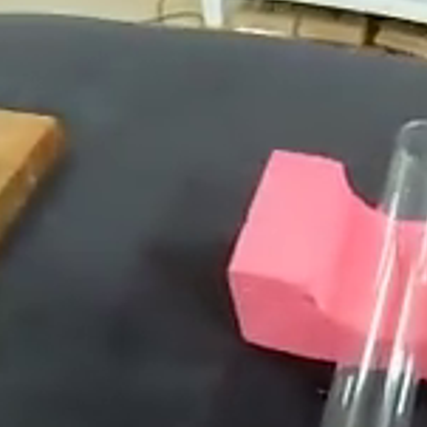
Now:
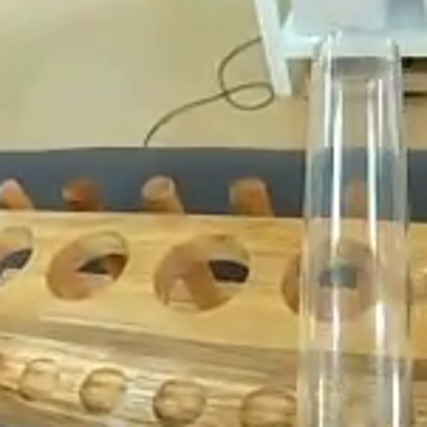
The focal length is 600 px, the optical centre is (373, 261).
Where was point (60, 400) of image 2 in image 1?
out of view
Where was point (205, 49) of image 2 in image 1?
out of view
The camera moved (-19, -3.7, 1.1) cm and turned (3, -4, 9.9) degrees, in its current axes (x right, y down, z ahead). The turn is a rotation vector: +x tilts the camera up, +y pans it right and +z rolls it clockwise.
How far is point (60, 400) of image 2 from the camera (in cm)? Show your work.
In image 1: out of view, so can't triangulate
Depth by eye ≈ 18.6 cm
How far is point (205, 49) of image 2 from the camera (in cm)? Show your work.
In image 1: out of view, so can't triangulate
Depth by eye ≈ 182.0 cm
